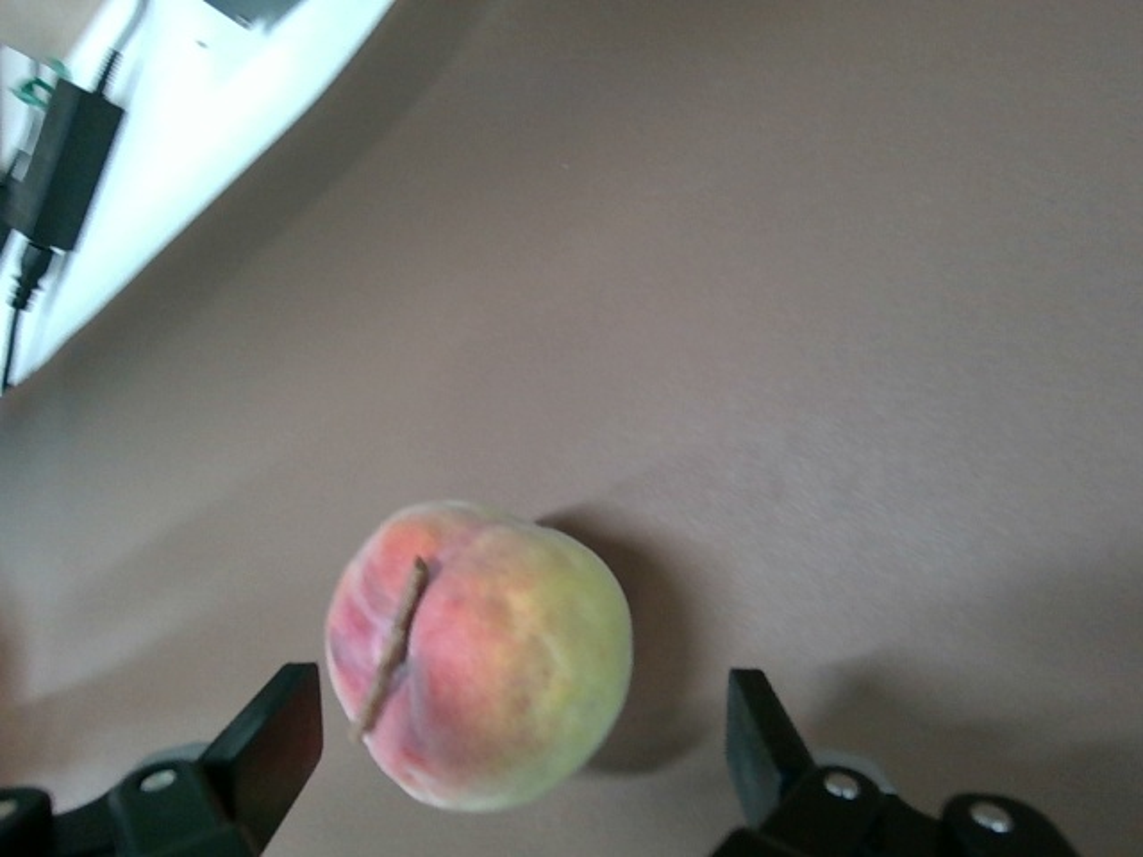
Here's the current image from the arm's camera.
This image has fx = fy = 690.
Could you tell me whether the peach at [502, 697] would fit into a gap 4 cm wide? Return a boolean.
False
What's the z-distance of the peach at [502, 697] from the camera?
153 mm.
